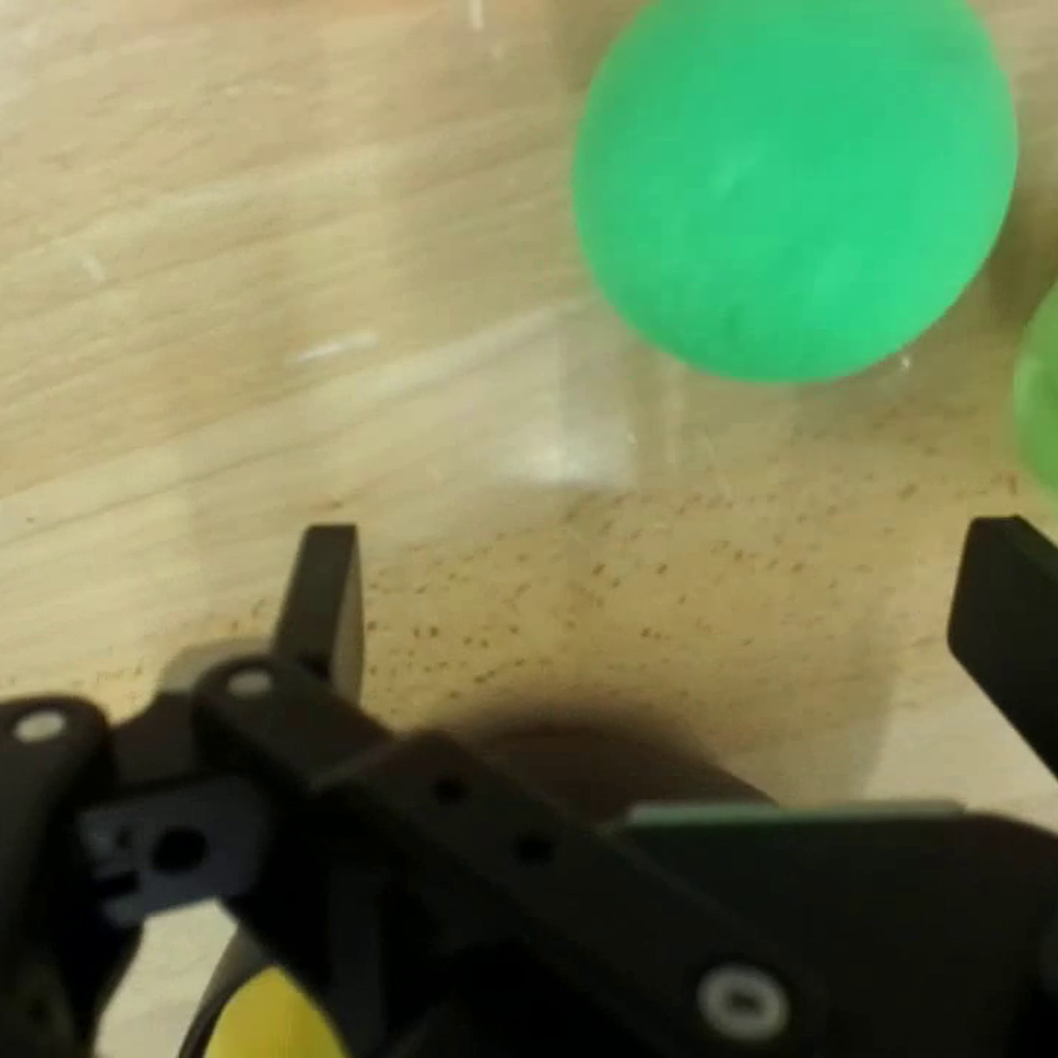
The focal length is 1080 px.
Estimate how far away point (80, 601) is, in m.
0.235
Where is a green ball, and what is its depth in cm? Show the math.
Position in the image: (800, 130)
Edge pixels: (573, 191), (1011, 191)
Size in pixels = 1011 - 573 = 438 px
True size ~ 5.7 cm
Depth = focal length * true size / size in pixels = 1080 * 5.7 / 438 = 14.1 cm
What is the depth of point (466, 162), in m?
0.183
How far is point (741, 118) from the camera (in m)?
0.133
